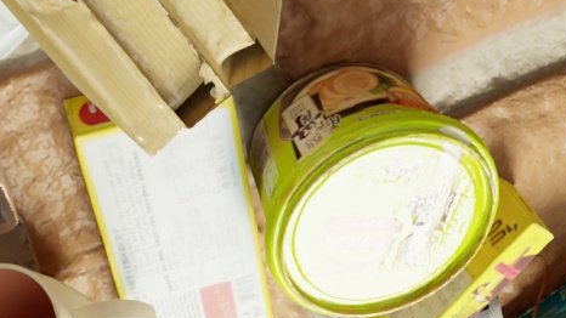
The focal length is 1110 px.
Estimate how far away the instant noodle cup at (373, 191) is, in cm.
68.0
